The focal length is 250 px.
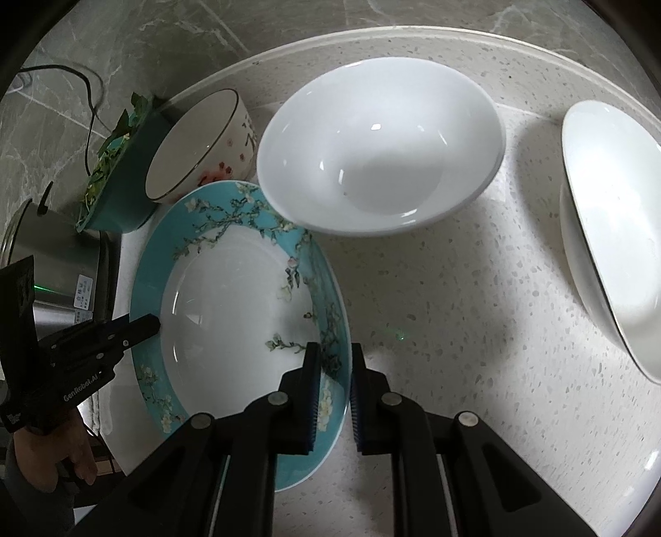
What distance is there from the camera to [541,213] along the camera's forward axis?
0.361 ft

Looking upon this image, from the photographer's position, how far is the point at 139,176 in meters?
0.205

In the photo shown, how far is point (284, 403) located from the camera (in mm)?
76

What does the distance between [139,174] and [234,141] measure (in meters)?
0.160

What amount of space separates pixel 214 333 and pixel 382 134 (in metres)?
0.176

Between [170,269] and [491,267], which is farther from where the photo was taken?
[170,269]

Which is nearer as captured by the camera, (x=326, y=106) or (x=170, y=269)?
(x=326, y=106)

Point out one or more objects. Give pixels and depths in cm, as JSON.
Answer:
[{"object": "plain white bowl", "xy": [380, 144], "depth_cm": 14.2}]

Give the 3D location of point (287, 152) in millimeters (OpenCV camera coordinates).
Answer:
(-24, -74, 124)

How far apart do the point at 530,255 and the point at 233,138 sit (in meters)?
0.201

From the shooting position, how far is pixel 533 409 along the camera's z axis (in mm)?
95

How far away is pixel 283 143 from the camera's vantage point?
12.1 cm

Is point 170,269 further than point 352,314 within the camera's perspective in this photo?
Yes

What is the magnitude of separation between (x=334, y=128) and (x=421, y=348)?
0.458 feet

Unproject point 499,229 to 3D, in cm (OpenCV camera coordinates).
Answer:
(9.5, -3.3, 12.0)

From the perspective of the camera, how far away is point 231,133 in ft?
0.459

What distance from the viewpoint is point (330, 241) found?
0.514ft

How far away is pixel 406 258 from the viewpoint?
0.452 feet
